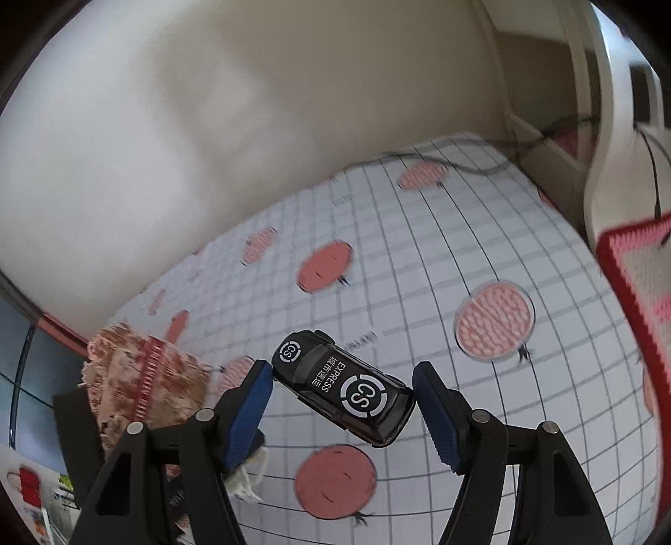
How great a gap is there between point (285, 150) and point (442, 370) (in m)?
0.415

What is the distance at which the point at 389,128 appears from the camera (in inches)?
14.21

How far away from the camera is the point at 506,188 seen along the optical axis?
231 millimetres

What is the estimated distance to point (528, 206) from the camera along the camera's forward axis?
20.7cm

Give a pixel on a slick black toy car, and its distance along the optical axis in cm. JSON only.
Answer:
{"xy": [344, 392], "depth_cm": 9.9}

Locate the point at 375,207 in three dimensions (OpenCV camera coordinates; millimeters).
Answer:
(44, -107, 305)

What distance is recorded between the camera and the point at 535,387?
13.3 cm

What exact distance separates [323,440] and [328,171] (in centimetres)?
41.8

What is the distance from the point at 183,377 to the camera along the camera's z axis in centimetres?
24.0

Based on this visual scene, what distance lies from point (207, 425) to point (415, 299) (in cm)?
18.8

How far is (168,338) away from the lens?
1.221 ft

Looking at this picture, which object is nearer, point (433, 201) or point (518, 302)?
point (518, 302)

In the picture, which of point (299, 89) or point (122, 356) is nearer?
point (122, 356)

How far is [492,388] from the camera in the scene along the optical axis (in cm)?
14.9

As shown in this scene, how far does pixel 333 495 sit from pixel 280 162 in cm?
47.9

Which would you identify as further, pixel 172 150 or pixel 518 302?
pixel 172 150

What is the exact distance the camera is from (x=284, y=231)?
1.201 ft

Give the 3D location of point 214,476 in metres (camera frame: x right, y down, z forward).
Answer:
(-0.033, 0.047, 0.048)
